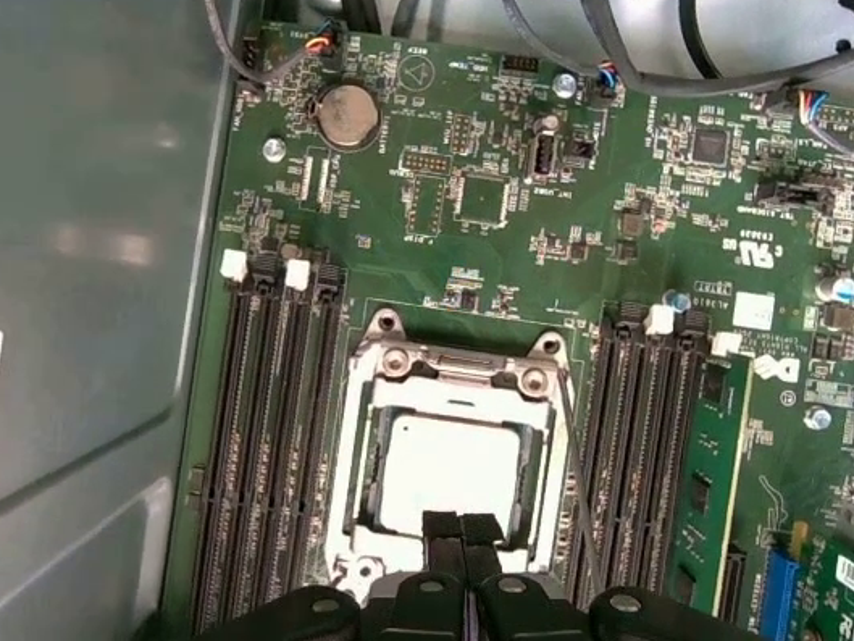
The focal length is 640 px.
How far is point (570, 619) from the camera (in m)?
0.096
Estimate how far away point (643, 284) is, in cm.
21.5
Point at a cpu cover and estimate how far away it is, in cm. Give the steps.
Location: (349, 470)
Endpoints: (338, 448), (565, 478)
Size in pixels = √((565 − 338)² + (478 − 448)²) = 229 px
Physical size ≈ 7.7 cm
Depth = focal length × physical size ÷ size in pixels = 640 × 7.7 ÷ 229 = 21.5 cm
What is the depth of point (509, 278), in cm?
21.6
